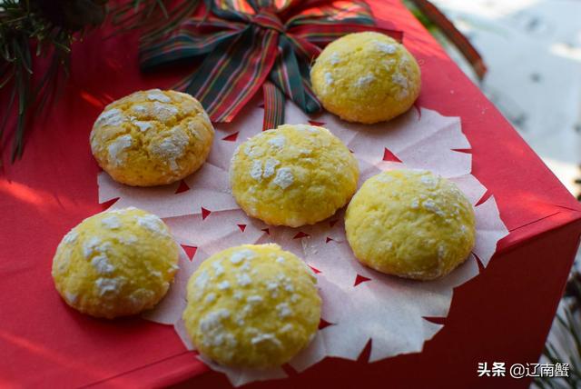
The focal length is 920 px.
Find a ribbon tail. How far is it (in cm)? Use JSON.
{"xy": [234, 73], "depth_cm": 39.2}
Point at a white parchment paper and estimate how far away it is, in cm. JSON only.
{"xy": [327, 240], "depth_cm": 33.6}
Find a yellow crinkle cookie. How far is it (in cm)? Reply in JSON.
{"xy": [252, 306], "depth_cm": 29.6}
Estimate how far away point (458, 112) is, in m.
0.379
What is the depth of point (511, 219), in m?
0.338
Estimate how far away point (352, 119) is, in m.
0.373
